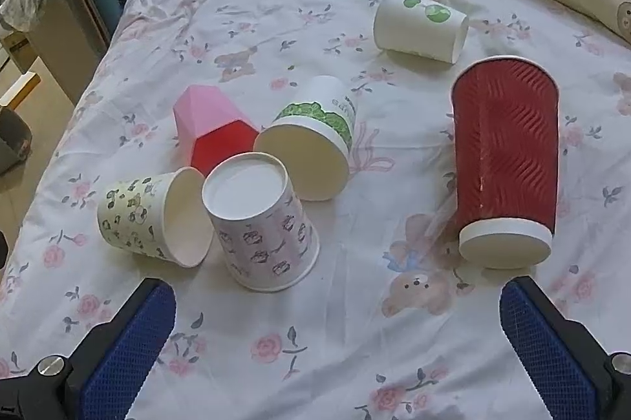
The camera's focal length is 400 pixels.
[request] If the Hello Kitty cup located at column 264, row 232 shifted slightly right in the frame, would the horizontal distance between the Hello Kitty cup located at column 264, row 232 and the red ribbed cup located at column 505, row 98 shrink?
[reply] yes
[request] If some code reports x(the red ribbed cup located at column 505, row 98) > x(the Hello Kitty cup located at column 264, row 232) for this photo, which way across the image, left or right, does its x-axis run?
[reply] right
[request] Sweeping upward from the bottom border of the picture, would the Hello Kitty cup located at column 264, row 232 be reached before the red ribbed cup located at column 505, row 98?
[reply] yes
